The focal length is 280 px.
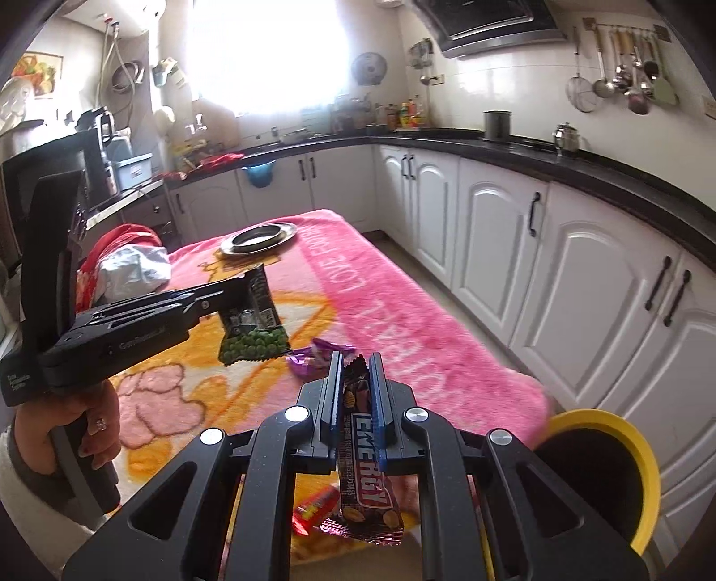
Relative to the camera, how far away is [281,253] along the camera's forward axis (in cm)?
58.2

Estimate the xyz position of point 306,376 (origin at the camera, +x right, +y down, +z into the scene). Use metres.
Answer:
(-0.057, 0.096, 0.302)

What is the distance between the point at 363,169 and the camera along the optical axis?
5.142ft

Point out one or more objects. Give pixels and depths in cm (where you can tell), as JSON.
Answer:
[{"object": "red wrapper", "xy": [313, 512], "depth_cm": 16.3}, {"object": "yellow-rimmed trash bin", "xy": [613, 469]}, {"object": "purple wrapper", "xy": [313, 355], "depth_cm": 31.0}, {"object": "brown energy bar wrapper", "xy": [365, 483], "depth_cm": 7.4}]

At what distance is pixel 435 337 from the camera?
335 mm

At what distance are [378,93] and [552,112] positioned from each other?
1.41 meters

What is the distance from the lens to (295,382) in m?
0.29

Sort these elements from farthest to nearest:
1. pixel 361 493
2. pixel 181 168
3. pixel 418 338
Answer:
1. pixel 181 168
2. pixel 418 338
3. pixel 361 493

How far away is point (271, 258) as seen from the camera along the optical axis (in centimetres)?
56.6

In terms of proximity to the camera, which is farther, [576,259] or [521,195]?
[521,195]

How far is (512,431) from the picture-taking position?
0.698ft

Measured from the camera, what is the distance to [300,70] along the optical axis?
152.6cm

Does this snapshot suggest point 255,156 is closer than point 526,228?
No

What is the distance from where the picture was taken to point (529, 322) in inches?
28.91

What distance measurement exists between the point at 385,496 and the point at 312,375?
0.24 metres

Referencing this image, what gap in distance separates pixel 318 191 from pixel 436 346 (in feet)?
4.75

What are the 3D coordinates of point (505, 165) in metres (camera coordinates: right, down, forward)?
(0.428, -0.369, 0.641)

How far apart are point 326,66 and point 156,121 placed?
1293mm
